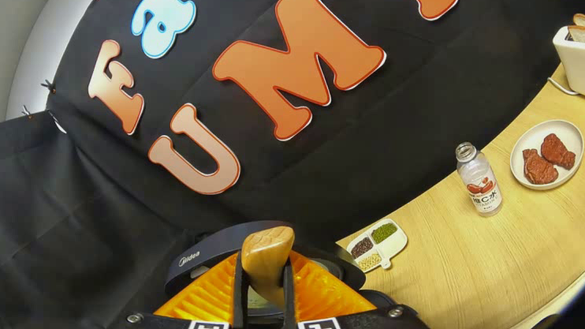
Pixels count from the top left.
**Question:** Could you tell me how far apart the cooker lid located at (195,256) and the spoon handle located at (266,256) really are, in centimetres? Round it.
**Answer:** 16 centimetres

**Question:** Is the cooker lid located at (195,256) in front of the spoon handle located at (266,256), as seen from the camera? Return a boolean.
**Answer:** false

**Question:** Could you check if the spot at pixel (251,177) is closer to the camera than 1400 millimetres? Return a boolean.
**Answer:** true

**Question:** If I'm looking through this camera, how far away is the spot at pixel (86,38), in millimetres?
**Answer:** 594 millimetres

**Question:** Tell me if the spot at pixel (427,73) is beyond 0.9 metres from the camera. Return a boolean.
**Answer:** false

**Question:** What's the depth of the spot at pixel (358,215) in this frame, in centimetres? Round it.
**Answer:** 76 centimetres

